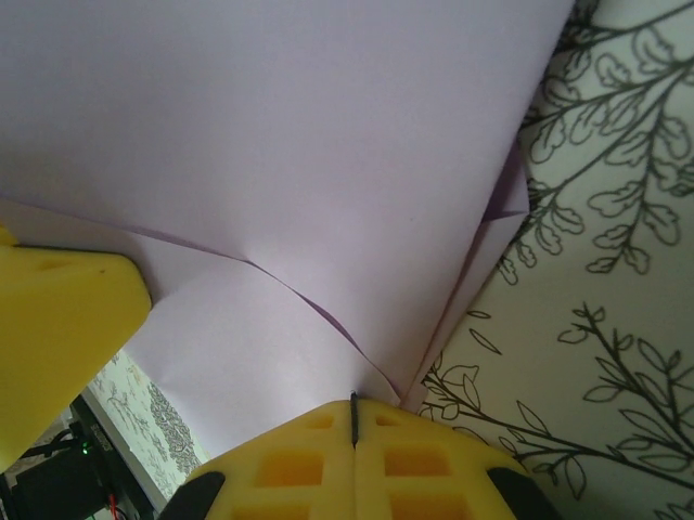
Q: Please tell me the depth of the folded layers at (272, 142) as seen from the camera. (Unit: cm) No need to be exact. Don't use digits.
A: seven centimetres
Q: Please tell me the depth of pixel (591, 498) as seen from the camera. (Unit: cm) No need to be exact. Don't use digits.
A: six centimetres
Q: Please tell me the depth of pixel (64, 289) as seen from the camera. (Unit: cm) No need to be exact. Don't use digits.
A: eight centimetres
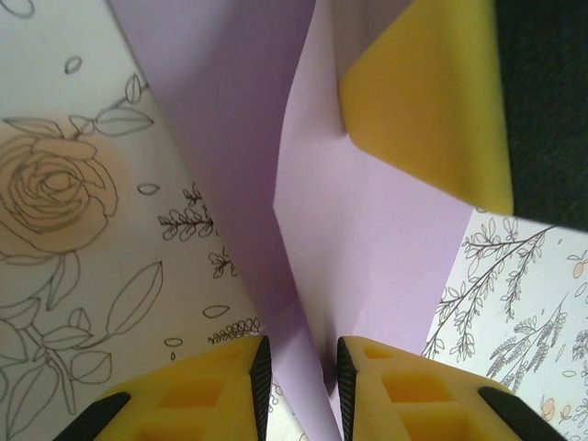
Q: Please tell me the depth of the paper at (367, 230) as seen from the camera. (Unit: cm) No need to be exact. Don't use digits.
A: twelve centimetres
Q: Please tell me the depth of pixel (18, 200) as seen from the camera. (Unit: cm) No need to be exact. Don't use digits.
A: seven centimetres
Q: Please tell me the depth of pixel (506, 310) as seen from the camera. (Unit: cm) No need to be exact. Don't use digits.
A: sixteen centimetres
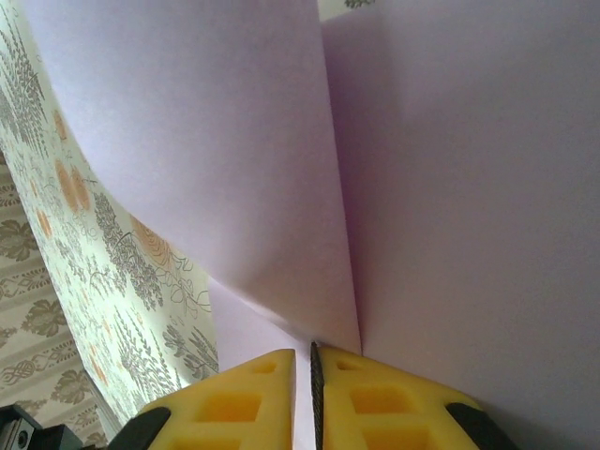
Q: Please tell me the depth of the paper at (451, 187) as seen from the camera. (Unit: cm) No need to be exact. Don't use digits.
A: six centimetres
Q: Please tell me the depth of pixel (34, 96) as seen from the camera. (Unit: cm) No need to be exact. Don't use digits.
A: twenty-five centimetres
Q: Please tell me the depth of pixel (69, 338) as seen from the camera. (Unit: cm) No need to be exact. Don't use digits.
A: sixty-five centimetres
